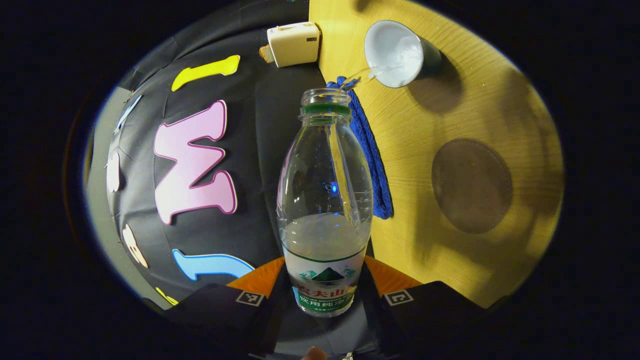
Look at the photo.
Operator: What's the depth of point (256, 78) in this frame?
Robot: approximately 376 mm
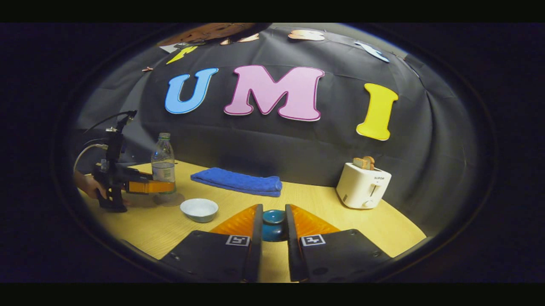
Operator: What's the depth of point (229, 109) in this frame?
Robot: approximately 533 mm
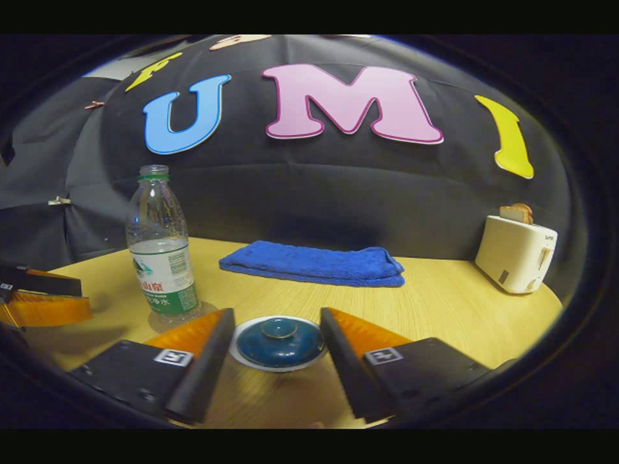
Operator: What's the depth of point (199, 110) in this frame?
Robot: approximately 416 mm
